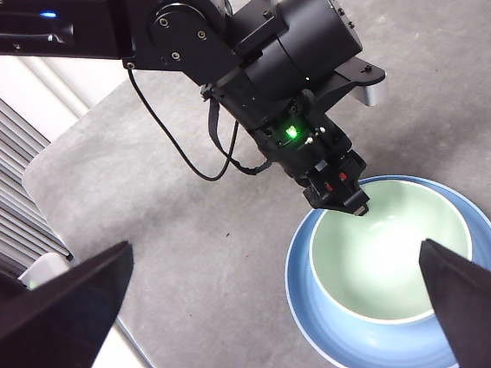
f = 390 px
- To put the plate at (308, 329) where the bowl at (386, 256) is, should it go right or left in the photo?
1) right
2) left
- 1
- As the frame is displayed, does the bowl at (386, 256) sit down or up from the plate at (308, 329)?
1) up
2) down
- 1
- Would the gripper's fingertips be short of the plate at (308, 329) after a 40 centimetres push forward?
1) No
2) Yes
- 1
